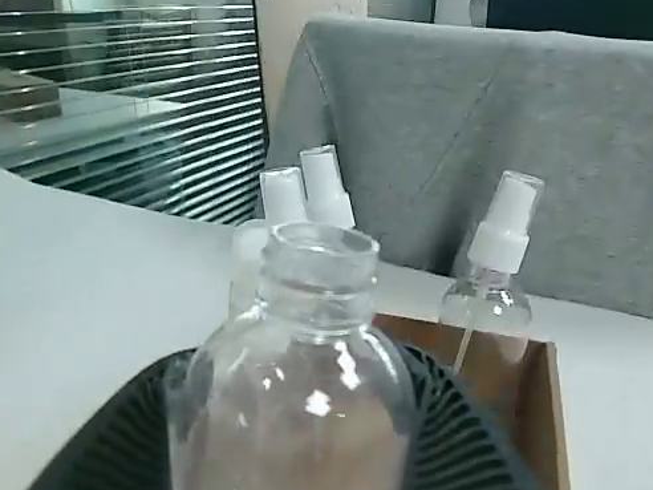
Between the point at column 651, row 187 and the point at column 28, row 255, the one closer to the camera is the point at column 651, row 187.
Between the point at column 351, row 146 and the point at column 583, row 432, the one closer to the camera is the point at column 583, row 432.
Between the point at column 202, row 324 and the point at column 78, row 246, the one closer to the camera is the point at column 202, row 324.
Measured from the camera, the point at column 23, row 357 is 0.451 metres away.
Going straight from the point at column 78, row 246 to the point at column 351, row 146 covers 0.311 metres.
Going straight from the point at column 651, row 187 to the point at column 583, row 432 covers 0.201 metres.
